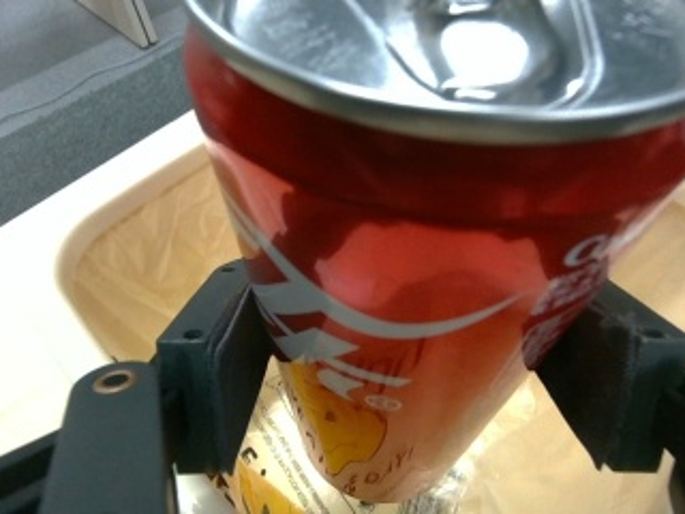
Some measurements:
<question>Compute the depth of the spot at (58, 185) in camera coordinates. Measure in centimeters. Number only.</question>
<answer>121.8</answer>
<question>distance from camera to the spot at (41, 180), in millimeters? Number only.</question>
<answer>1229</answer>
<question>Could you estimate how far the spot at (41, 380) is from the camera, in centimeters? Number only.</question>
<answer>25.9</answer>
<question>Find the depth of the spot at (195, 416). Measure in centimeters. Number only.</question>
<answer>7.2</answer>
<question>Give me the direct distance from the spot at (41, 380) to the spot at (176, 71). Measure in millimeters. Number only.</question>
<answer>1399</answer>
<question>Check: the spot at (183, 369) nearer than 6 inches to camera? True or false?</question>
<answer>True</answer>
